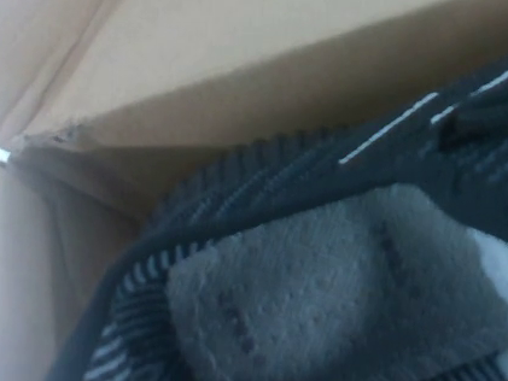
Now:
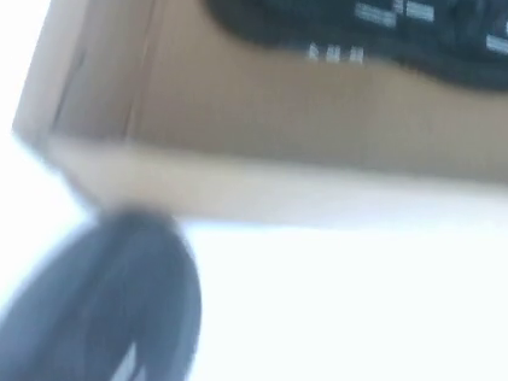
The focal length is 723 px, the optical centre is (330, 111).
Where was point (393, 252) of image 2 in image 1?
out of view
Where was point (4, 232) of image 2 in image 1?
out of view
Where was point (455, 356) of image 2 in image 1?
out of view
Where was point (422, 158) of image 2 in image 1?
out of view
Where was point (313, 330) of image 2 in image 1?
out of view
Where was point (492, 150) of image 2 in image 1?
out of view
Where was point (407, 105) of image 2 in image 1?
out of view
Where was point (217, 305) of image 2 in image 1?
out of view
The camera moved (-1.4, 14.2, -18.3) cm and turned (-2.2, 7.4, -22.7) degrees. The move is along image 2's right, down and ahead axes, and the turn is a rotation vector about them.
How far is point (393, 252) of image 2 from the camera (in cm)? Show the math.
Match in image 1: out of view, so can't triangulate
Estimated depth: about 40.9 cm
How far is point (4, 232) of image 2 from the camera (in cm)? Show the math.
Match in image 1: out of view, so can't triangulate
Estimated depth: about 40.8 cm
